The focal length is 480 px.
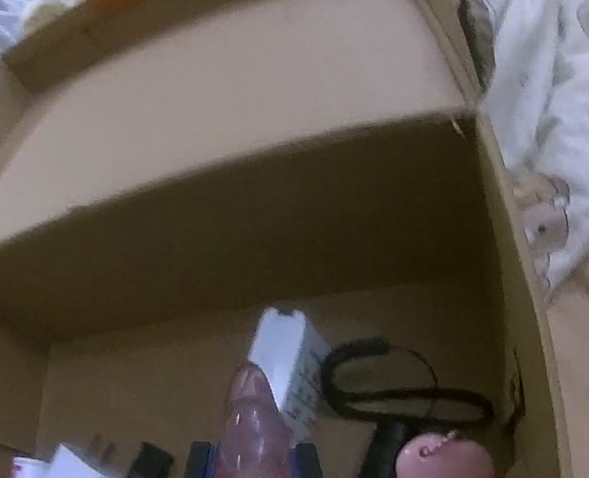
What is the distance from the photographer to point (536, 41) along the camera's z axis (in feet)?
0.75

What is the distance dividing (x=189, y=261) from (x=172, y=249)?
11 mm

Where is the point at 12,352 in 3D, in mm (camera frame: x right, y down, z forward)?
(-174, 64, 253)

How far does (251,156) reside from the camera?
0.524 ft

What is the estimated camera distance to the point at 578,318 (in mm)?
191

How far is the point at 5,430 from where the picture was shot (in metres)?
0.23

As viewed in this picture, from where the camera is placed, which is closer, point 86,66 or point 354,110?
point 354,110

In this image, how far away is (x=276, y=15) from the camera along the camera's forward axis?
23.5 cm

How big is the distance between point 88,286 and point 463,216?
0.18 m

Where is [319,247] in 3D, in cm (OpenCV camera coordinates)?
(1.0, 0.4, 20.3)

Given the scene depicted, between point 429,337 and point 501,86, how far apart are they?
13.4 centimetres

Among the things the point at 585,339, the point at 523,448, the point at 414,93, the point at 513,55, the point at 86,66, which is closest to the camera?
the point at 523,448

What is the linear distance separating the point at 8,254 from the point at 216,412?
0.13m

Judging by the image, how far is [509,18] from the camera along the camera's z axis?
8.90 inches

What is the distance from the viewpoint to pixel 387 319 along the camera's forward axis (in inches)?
8.63

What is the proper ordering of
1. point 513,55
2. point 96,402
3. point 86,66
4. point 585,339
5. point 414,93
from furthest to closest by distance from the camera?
point 86,66 → point 96,402 → point 513,55 → point 585,339 → point 414,93

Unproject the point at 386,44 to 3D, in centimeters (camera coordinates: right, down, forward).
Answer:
(3.7, -7.9, 18.0)

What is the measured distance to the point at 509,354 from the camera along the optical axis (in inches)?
5.88

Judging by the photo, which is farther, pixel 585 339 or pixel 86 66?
pixel 86 66

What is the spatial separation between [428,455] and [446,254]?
0.284 ft

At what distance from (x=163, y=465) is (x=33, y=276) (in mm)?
115

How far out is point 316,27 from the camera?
209 mm

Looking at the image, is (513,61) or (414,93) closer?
(414,93)
